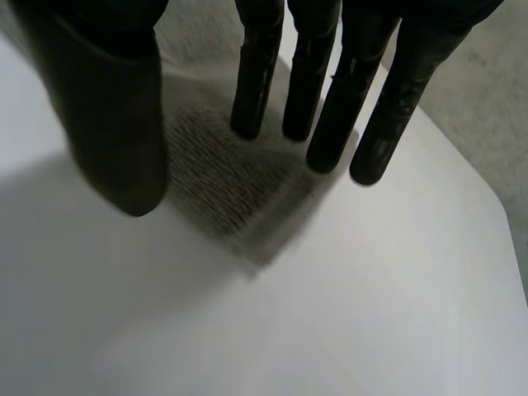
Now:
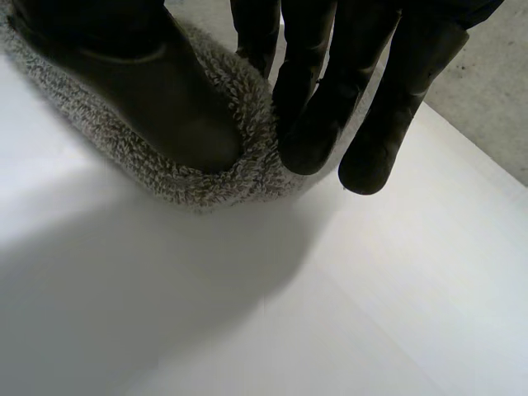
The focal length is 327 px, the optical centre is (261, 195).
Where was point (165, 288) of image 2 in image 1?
out of view
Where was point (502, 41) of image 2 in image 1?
out of view
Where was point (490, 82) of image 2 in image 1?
out of view
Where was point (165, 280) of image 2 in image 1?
out of view
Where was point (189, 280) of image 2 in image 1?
out of view
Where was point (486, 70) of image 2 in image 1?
out of view
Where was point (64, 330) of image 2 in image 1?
out of view
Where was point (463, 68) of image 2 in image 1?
out of view
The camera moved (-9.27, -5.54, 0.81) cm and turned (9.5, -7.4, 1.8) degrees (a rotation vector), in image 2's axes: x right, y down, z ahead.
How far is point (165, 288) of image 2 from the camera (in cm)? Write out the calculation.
Match in image 1: out of view, so can't triangulate
Depth ~ 14.4 cm
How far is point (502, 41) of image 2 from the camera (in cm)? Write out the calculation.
Match in image 1: out of view, so can't triangulate
Depth ~ 50.4 cm
